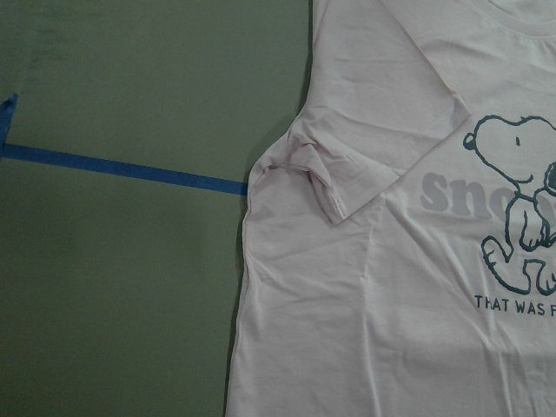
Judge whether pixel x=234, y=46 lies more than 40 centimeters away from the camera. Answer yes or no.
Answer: No.
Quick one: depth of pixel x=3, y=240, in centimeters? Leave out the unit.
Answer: 27.0
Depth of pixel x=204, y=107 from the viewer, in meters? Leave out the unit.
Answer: 0.319
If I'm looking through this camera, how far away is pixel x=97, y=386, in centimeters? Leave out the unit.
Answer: 26.5
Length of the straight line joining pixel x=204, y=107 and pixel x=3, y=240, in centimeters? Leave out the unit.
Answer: 16.9
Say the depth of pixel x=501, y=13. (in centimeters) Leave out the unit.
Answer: 40.9
